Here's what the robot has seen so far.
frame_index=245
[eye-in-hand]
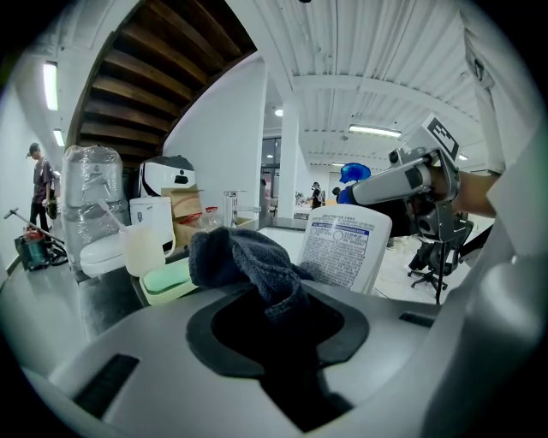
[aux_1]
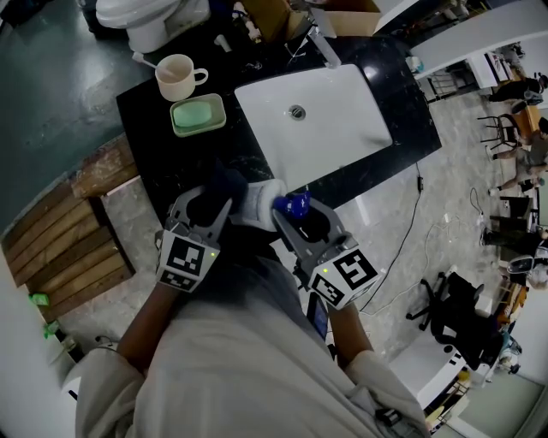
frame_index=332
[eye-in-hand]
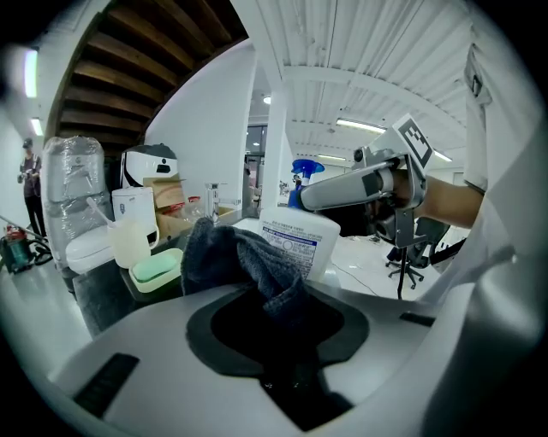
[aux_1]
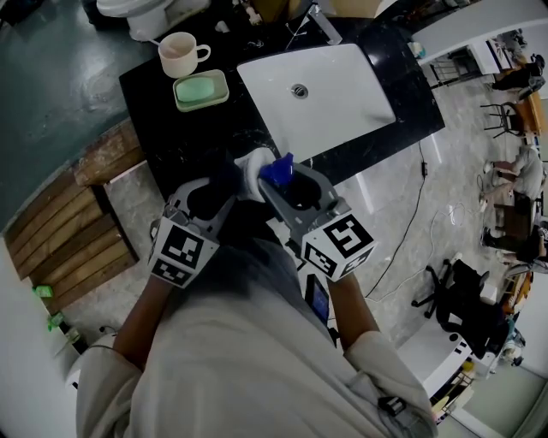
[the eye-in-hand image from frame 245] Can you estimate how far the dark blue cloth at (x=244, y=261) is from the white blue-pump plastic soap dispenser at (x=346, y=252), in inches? Looks like 3.5 inches.
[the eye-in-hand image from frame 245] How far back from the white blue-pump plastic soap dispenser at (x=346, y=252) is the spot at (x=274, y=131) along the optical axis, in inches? 190.9 inches.
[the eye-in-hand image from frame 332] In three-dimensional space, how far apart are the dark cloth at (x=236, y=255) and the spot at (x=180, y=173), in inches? About 63.3 inches apart.
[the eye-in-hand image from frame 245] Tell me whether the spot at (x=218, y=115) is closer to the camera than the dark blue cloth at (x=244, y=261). no
